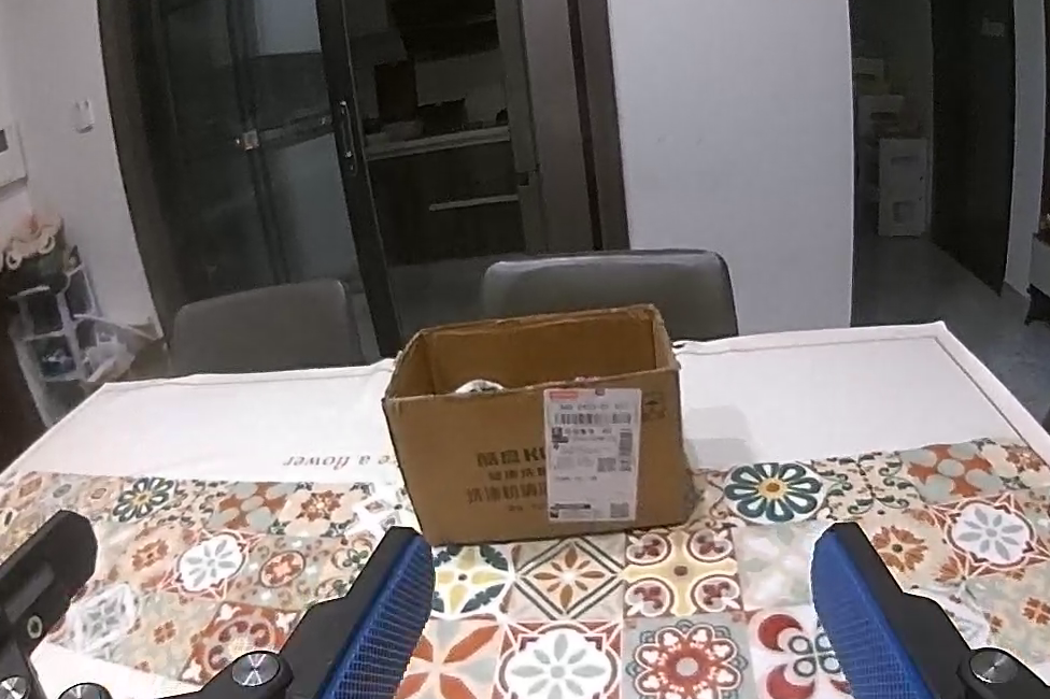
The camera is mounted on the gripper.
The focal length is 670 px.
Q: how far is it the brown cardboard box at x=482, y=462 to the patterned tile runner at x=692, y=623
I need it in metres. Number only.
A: 0.205
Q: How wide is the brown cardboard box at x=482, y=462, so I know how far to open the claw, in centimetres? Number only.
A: 22.7
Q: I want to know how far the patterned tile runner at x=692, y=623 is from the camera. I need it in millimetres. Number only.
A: 456
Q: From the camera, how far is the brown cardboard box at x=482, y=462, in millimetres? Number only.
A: 516
